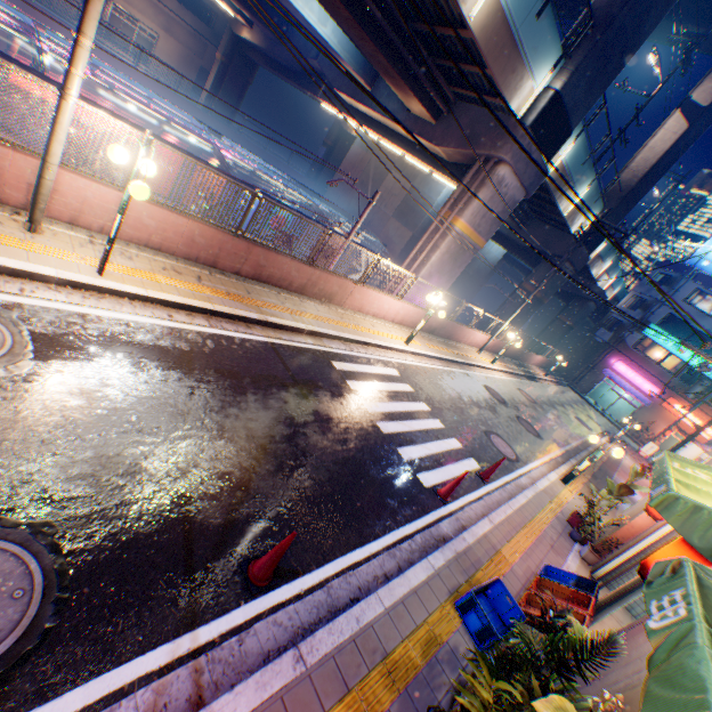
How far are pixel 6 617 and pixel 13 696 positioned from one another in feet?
1.81

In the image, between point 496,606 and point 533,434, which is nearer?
point 496,606

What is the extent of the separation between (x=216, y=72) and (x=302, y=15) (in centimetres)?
2288

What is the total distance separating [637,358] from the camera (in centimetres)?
3765

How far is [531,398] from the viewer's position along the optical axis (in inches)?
883

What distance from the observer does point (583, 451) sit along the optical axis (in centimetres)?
1862

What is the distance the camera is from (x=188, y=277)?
8.46 metres

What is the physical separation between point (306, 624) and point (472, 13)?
15696mm

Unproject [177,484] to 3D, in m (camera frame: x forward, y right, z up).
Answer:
(4.57, -2.24, -1.61)

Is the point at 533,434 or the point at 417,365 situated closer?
the point at 417,365

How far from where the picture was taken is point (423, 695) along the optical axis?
13.4ft

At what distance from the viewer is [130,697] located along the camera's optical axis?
2911 millimetres

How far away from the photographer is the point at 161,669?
3.15 meters

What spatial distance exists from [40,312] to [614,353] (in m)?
46.5

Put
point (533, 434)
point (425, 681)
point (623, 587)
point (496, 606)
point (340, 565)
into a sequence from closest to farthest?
point (425, 681), point (340, 565), point (496, 606), point (623, 587), point (533, 434)

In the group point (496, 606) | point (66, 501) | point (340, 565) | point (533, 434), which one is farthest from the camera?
point (533, 434)

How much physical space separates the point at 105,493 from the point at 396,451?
5.67 metres

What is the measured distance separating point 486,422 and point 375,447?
734 cm

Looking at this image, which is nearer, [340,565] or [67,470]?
[67,470]

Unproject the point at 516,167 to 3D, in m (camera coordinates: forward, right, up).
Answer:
(15.90, 6.97, 8.20)

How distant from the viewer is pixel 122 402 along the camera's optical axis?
5.04 meters

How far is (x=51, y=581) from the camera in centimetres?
319

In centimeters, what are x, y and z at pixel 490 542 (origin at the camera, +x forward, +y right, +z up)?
(723, 267, -372)
